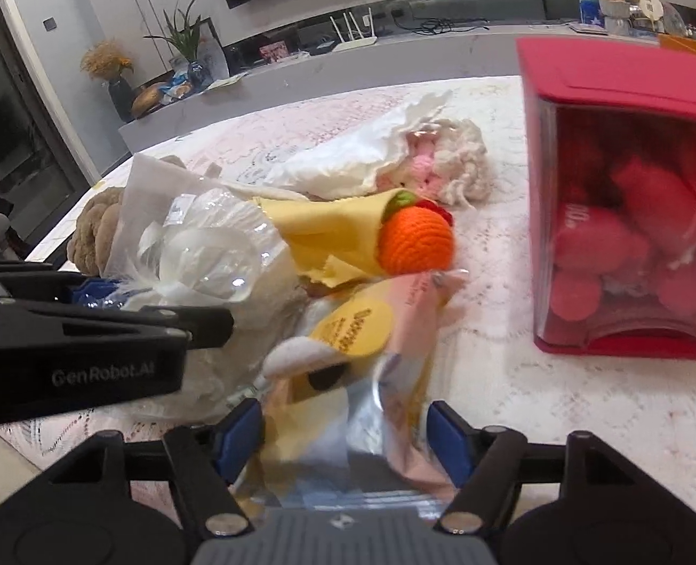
Is the orange knitted ball seen at <418, 245> nearer to the camera than the spot at <116, 325>, or the other way round? That would be the spot at <116, 325>.
I want to know how far the yellow snack pouch seen at <352, 360> is from the orange knitted ball seen at <418, 245>. (in inches) Round it. Approximately 3 in.
I'd like the distance from the camera to the red box seen at <634, 94>. (in inches) Round it. Roughly 3 in from the viewpoint.
How far is the spot at <233, 6> located from the red box seen at <634, 94> (inches)? Round it. roughly 82 in
